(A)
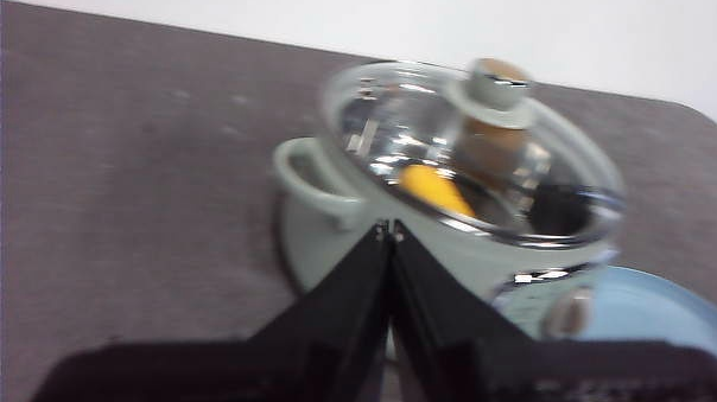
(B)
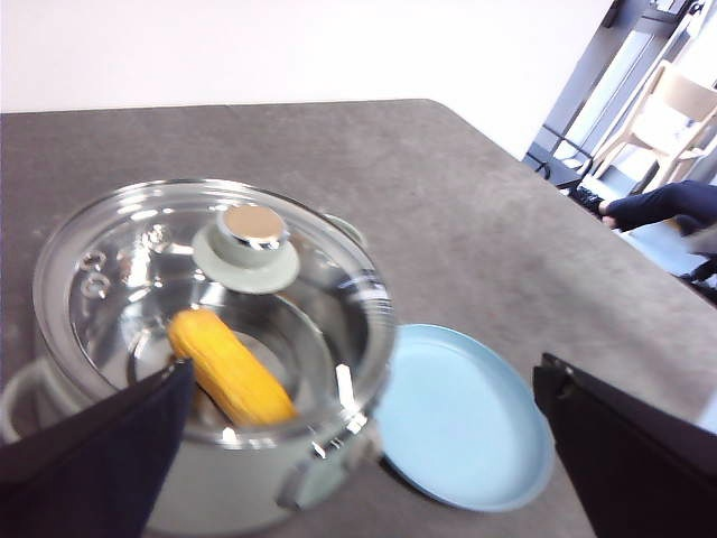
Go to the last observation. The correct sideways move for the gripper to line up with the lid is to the left.
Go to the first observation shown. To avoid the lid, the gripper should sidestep left.
